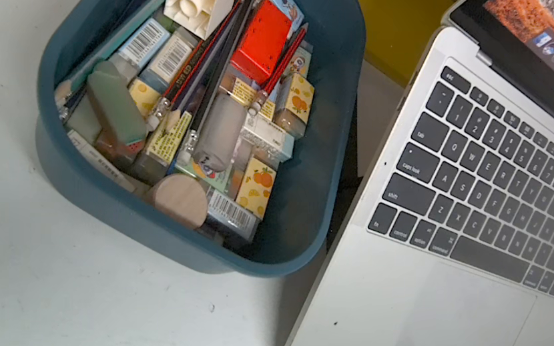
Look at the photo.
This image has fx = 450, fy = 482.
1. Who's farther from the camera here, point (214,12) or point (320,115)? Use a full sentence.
Out of point (214,12) and point (320,115), the one further from the camera is point (320,115).
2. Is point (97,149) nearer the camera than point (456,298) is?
yes
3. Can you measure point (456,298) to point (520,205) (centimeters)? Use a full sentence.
Between point (456,298) and point (520,205), the distance is 7.8 cm.
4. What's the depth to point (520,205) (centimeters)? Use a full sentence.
The distance between the camera and point (520,205) comes out to 31.8 cm.
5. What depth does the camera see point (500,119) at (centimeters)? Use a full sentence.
In camera coordinates, point (500,119) has a depth of 27.9 cm.
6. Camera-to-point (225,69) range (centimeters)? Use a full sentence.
The camera is separated from point (225,69) by 29.0 cm.
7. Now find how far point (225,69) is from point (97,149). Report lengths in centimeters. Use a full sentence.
The straight-line distance between point (97,149) and point (225,69) is 9.4 cm.
